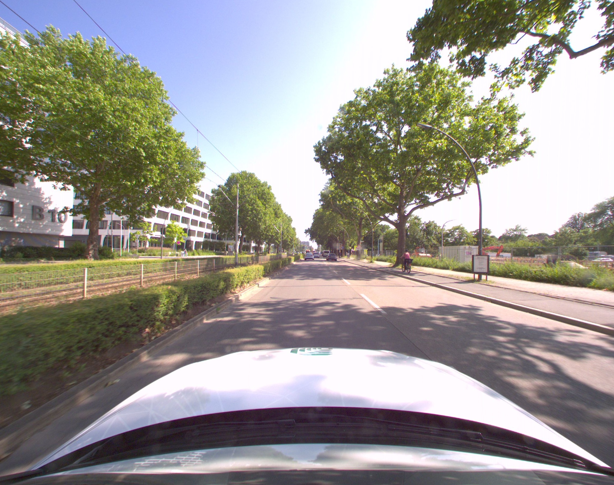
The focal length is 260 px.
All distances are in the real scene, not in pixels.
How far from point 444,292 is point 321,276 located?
774 cm

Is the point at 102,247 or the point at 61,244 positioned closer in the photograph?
the point at 102,247

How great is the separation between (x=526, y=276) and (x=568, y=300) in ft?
24.3

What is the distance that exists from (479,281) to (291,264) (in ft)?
74.4

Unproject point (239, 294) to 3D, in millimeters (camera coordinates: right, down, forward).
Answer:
(-2367, 1799, 8984)

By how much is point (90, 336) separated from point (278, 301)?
5.38m

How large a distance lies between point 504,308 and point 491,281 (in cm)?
634

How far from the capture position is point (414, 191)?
25.3 meters

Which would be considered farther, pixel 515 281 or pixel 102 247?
pixel 102 247

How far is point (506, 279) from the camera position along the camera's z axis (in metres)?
14.2

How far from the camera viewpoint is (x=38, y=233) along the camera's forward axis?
31321mm

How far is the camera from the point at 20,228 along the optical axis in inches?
1159

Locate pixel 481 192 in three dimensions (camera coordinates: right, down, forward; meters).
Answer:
(9.09, -2.59, 13.53)

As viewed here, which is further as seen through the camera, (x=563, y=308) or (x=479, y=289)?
(x=479, y=289)

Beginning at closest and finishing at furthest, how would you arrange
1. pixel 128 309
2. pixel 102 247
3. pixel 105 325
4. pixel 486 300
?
pixel 105 325
pixel 128 309
pixel 486 300
pixel 102 247

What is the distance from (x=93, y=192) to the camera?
84.2ft

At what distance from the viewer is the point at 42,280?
943 cm

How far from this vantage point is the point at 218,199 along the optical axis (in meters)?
70.2

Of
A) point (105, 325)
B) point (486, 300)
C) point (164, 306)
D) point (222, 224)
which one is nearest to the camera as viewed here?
point (105, 325)

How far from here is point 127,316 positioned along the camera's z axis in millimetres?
3723

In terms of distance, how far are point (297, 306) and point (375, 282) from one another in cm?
758

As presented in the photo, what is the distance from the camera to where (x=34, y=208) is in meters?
31.0

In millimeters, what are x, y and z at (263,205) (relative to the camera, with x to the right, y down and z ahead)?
(-12602, -10584, 76298)
